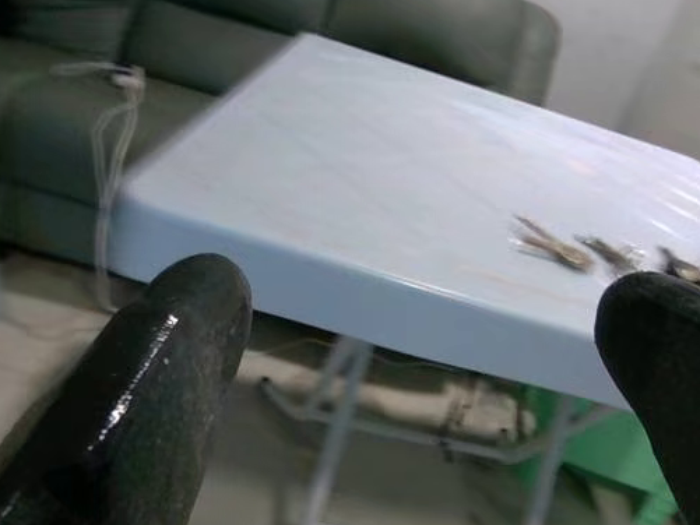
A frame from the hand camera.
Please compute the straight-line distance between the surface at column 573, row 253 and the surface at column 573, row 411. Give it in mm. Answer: 533
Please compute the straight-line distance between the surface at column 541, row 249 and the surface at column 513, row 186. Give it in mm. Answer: 130
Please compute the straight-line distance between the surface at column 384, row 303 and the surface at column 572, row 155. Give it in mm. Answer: 513
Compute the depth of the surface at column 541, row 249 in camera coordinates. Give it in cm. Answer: 38.0
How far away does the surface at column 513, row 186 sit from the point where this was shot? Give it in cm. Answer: 49.6
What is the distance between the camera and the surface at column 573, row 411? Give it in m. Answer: 0.830
